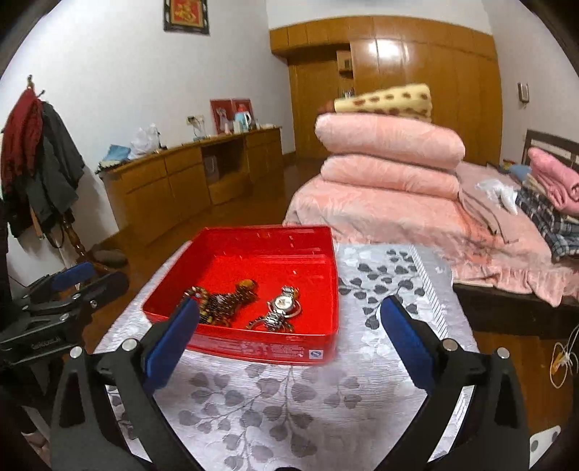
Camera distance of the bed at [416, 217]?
Close to 67.6 cm.
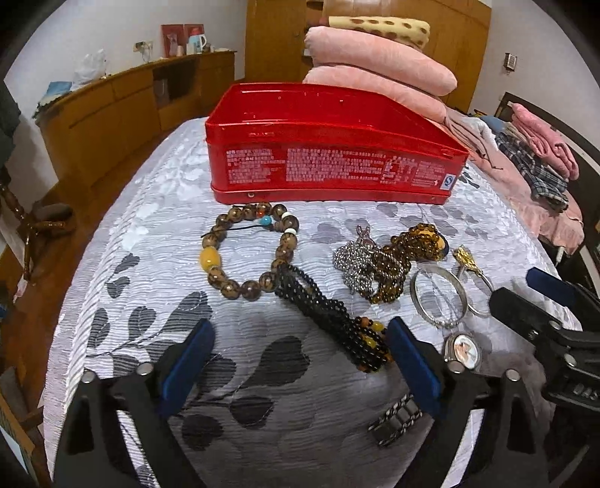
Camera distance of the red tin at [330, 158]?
Close to 16.1 cm.
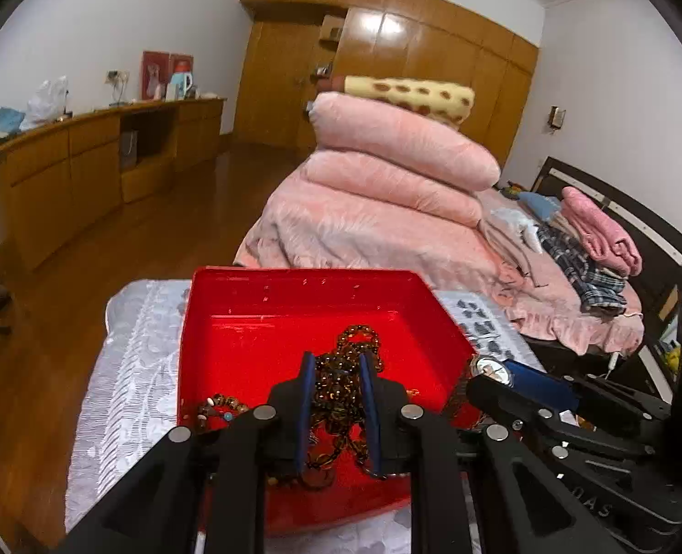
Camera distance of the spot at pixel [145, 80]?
Close to 138.8 cm.
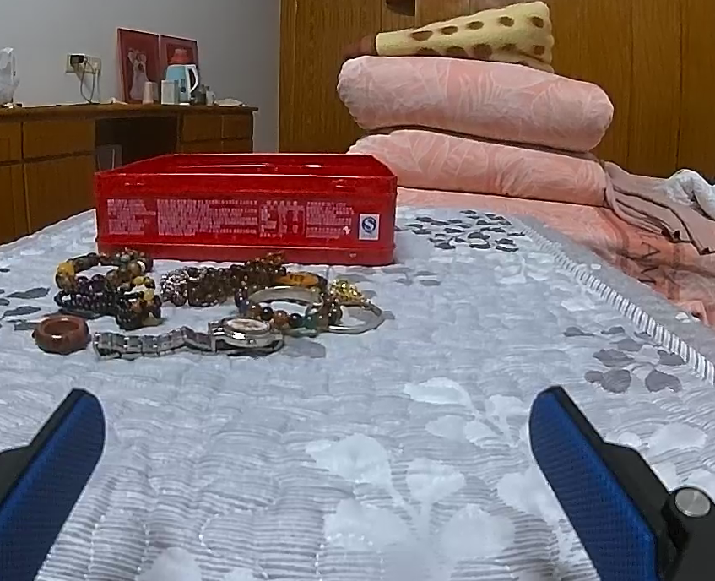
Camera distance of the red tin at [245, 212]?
Close to 38.3 cm.
